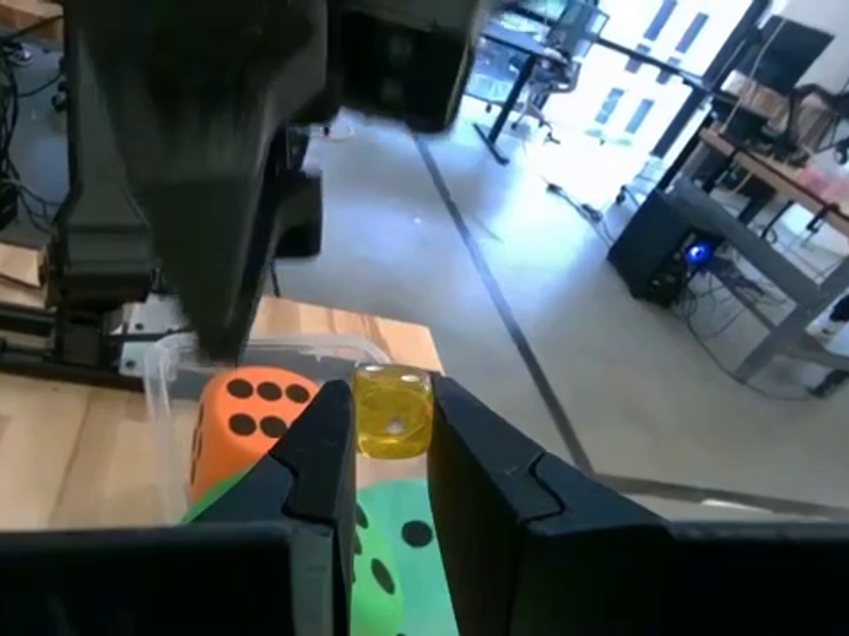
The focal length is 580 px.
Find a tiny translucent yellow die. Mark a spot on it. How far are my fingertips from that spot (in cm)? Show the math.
Where the fingertips would meet: at (401, 411), depth ≈ 10.9 cm
Tiny translucent yellow die: at (393, 396), depth ≈ 9.3 cm
Forward = object depth - fingertip depth = 9.3 - 10.9 = -1.6 cm
Right of the fingertips ≈ -0.3 cm
Down from the fingertips ≈ -0.5 cm
Straight-line distance = √(forward² + right² + down²) = √((-1.6)² + (-0.3)² + (-0.5)²) = 1.7 cm
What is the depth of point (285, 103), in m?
0.151
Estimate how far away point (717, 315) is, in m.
3.126
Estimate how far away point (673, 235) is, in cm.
299.9
